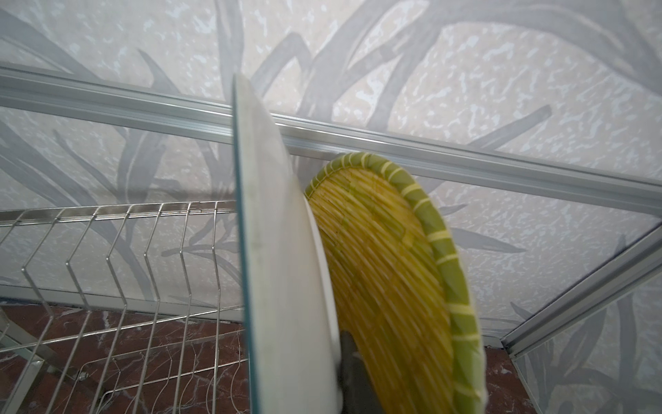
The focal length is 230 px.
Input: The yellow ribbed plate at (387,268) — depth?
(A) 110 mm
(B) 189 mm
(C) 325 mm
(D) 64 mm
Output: A
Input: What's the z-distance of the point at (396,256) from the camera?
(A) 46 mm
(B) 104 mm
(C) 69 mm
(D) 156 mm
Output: B
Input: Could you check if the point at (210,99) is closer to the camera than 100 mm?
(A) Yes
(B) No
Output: B
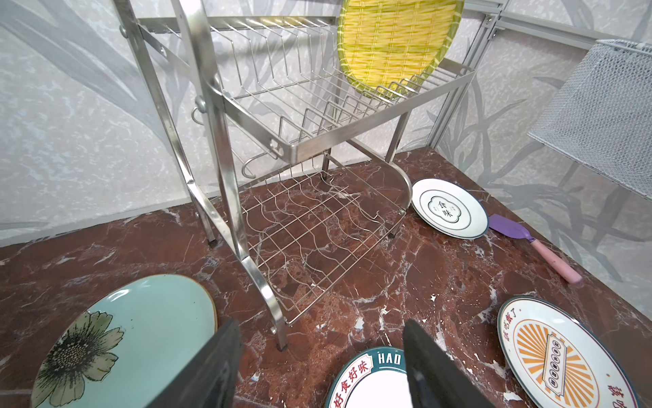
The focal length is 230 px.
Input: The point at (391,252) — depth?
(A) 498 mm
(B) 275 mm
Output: A
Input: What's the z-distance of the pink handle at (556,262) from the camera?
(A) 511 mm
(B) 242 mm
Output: A
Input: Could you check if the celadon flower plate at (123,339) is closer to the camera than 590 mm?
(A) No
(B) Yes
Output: B
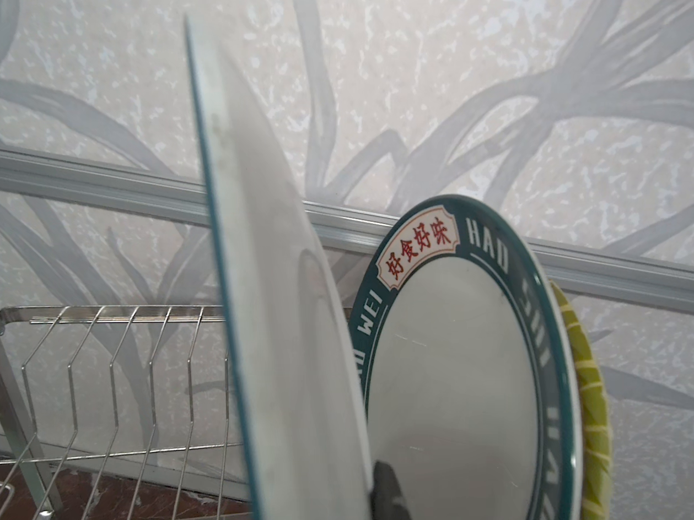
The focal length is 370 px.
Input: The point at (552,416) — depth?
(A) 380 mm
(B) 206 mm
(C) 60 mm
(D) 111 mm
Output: D
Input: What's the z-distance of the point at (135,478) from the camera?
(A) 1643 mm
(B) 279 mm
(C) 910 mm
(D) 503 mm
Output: D
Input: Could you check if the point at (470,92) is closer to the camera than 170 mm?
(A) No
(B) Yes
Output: A
